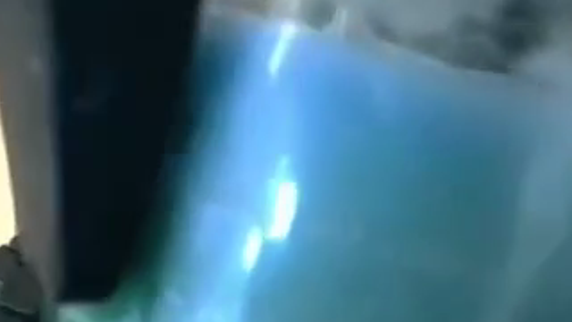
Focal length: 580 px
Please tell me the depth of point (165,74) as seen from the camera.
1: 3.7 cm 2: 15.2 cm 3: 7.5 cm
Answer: 1
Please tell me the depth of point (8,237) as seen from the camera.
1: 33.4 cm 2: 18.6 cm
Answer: 1
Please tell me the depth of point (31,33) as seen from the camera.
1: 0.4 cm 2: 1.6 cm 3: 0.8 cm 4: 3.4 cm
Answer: 4
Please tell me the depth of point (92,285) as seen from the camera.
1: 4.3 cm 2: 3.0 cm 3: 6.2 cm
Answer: 1
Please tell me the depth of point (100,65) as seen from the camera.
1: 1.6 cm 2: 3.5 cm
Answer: 2
